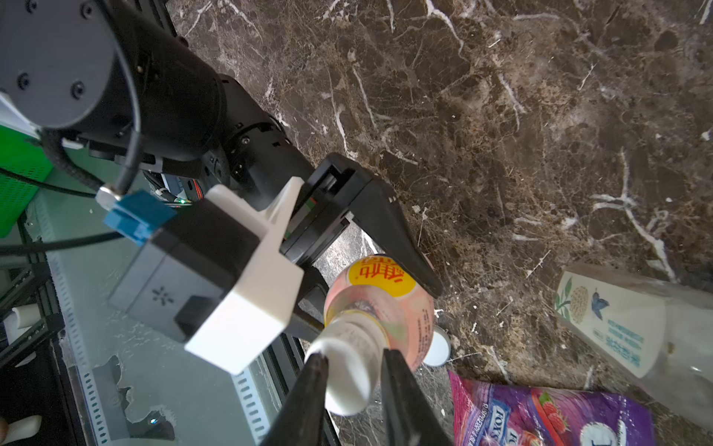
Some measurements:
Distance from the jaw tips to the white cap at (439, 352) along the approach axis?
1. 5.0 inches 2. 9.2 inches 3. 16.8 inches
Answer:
1.
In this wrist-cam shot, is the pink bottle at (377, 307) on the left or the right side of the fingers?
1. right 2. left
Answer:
1.
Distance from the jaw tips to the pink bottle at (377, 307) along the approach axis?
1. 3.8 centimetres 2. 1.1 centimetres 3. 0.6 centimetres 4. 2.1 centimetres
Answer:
1.
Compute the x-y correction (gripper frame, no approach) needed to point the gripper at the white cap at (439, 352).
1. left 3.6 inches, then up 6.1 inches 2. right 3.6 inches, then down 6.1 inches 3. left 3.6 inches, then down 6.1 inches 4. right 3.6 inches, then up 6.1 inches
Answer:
2.
